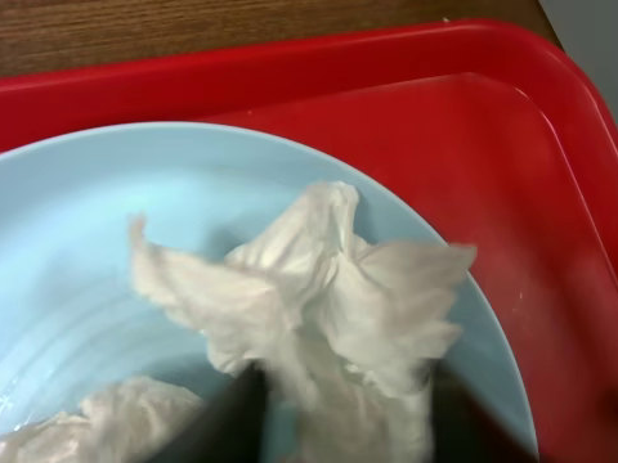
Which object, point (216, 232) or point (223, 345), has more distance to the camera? point (216, 232)
